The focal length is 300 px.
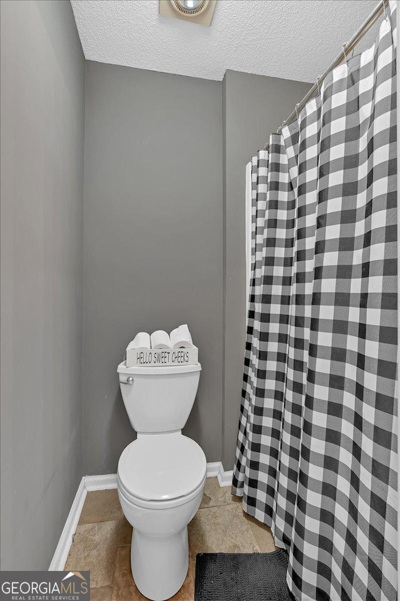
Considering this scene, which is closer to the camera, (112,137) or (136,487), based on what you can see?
(136,487)

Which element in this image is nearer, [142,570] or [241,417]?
[142,570]

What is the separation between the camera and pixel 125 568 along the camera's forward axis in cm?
124

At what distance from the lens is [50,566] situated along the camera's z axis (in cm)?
115

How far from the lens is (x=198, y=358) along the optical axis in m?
1.83

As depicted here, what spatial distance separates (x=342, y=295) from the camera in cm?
100

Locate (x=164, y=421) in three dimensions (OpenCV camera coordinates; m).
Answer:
(-0.19, 0.63, 1.55)

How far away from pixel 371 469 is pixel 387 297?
491mm

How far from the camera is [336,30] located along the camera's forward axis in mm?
1548

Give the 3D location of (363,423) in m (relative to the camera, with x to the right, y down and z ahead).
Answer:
(0.49, 0.37, 0.90)

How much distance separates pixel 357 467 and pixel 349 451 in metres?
0.05

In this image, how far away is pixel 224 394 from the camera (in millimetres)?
1819

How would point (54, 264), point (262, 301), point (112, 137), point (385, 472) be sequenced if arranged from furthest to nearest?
point (112, 137)
point (262, 301)
point (54, 264)
point (385, 472)

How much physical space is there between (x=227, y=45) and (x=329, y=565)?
237cm

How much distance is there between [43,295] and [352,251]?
110 centimetres

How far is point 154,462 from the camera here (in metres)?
1.27

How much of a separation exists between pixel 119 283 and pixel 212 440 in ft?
3.72

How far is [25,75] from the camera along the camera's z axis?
93 centimetres

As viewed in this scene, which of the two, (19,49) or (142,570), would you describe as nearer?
(19,49)

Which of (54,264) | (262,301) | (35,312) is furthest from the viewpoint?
(262,301)

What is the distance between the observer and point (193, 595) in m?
1.15

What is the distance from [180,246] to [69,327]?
795 millimetres

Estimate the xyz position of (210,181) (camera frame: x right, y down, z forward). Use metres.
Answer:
(0.06, -0.75, 1.88)
